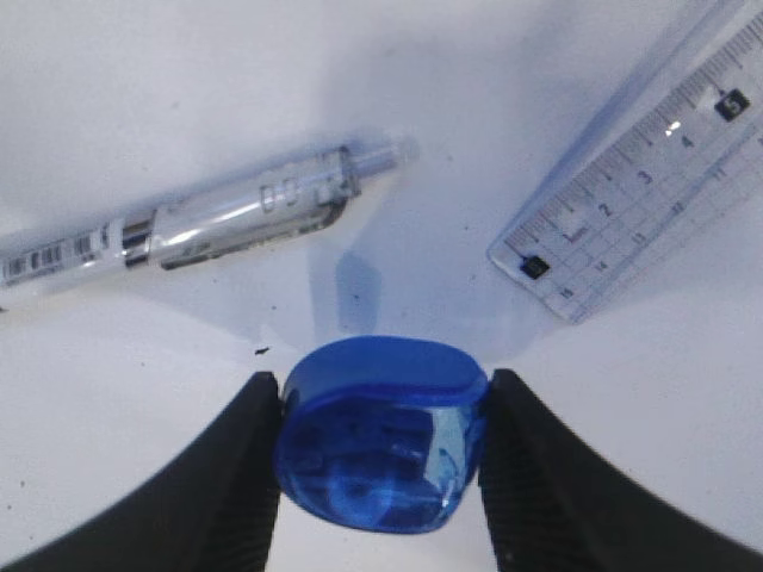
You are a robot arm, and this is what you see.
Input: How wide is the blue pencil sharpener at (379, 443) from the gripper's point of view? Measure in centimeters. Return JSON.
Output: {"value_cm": 4}
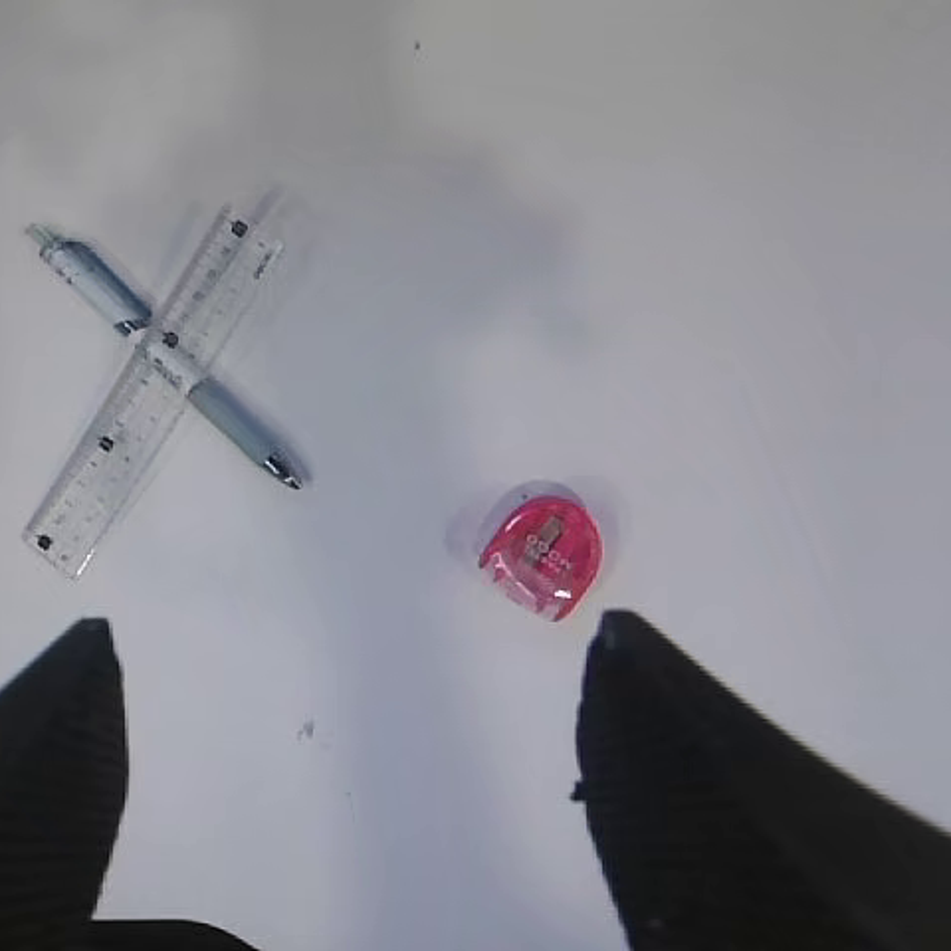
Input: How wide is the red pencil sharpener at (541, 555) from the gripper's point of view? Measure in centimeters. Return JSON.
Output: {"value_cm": 4}
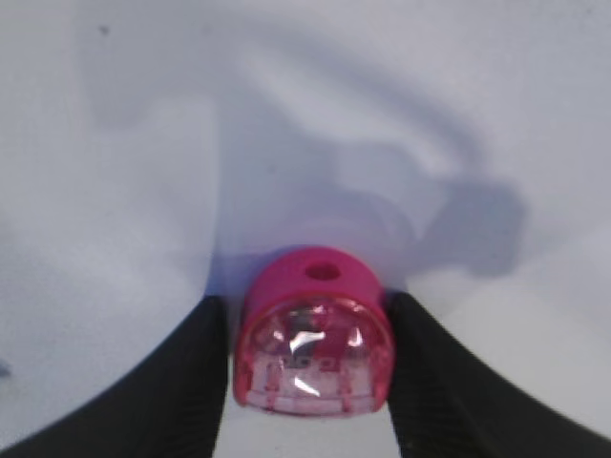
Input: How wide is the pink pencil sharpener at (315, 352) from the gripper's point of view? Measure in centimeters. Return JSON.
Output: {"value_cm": 3}
